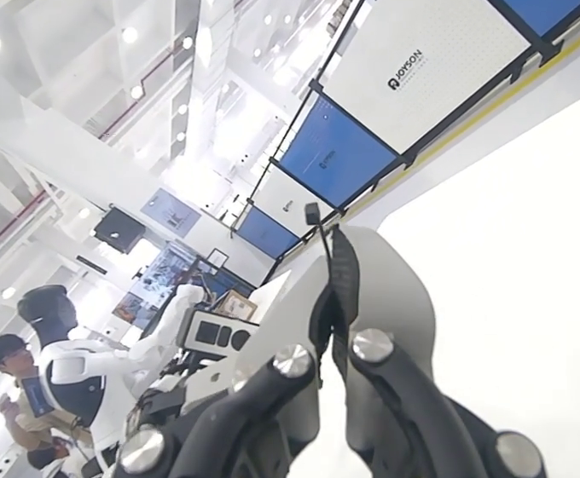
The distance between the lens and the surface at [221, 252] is 14 feet.
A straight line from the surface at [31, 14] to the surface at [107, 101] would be 4 feet long.
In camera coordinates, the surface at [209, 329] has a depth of 1 foot.
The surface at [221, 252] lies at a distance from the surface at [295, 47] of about 11 feet.
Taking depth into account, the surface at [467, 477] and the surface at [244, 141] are 20 feet apart.
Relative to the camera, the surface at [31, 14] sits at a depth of 12 feet.
